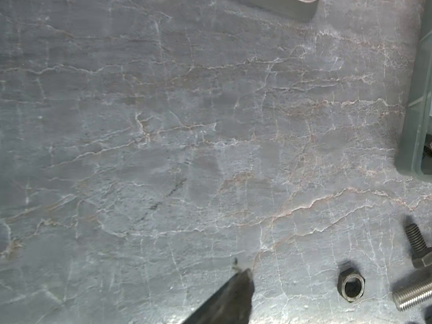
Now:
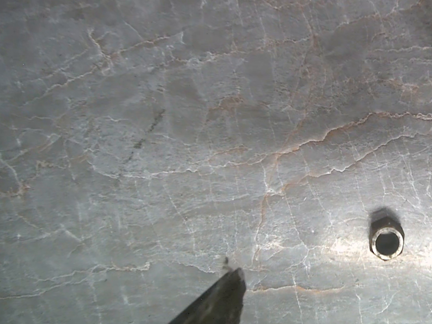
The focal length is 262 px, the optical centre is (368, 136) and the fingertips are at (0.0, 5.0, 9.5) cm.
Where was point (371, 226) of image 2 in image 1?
[340, 275]
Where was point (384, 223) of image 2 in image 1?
[350, 272]
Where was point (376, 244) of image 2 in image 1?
[345, 288]
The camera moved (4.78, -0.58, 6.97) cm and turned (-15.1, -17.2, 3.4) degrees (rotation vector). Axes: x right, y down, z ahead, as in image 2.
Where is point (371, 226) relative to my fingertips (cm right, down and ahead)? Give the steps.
In image 1: (340, 275)
Lens distortion: small
With the camera's turn undone = (340, 275) rotated by (15.1, 17.2, -3.4) degrees = (424, 196)
Disparity in x = 424 - 371 = 53 px
Pixels from centre = 424 - 368 = 56 px
Depth = (focal length * move right - pixels from centre * move ahead) / disparity = (262 * 4.78 - 56 * 6.97) / 53 = (1252.36 - 390.32) / 53 = 862.04 / 53 = 16.3 cm
Right of the camera: about 0.2 cm
Down from the camera: about 5.2 cm
From the fingertips = (right, down, depth) - fingertips = (0.2, 5.2, 16.3) - (0.0, 5.0, 9.5) = (0.2, 0.2, 6.8) cm
Between the fingers? no
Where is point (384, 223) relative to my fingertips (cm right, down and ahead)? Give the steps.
In image 1: (350, 272)
Lens distortion: small
With the camera's turn undone = (350, 272) rotated by (15.1, 17.2, -3.4) degrees = (434, 194)
Disparity in x = 434 - 384 = 50 px
Pixels from centre = 434 - 368 = 66 px
Depth = (focal length * move right - pixels from centre * move ahead) / disparity = (262 * 4.78 - 66 * 6.97) / 50 = (1252.36 - 460.02) / 50 = 792.34 / 50 = 15.8 cm
Right of the camera: about 0.9 cm
Down from the camera: about 4.9 cm
From the fingertips = (right, down, depth) - fingertips = (0.9, 4.9, 15.8) - (0.0, 5.0, 9.5) = (0.9, -0.1, 6.3) cm
Between the fingers? no
